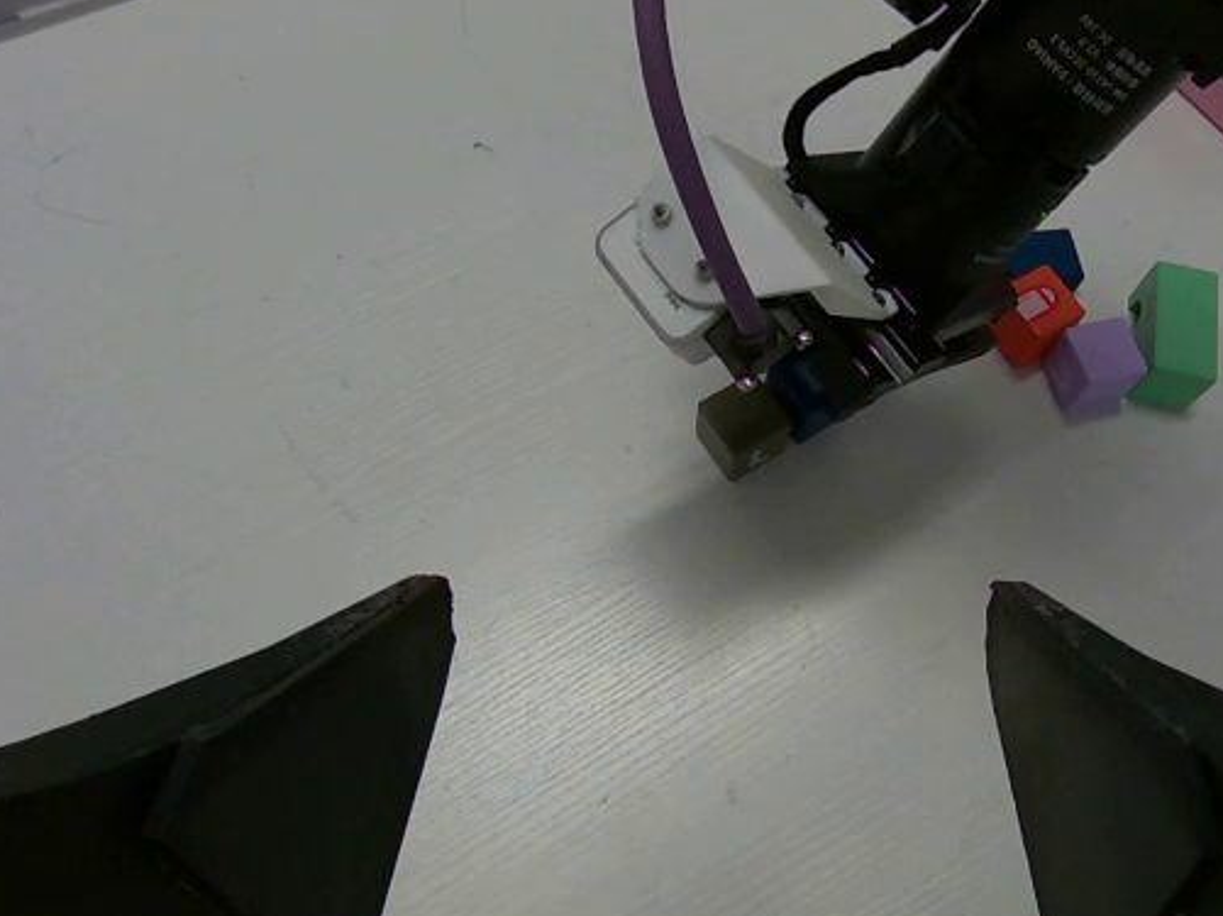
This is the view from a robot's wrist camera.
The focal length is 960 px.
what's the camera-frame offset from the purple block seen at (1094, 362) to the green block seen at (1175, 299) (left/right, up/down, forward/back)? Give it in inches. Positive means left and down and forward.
(-1.7, -1.2, 0.6)
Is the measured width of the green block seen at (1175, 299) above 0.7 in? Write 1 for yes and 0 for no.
1
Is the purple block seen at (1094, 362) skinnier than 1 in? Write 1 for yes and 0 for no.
0
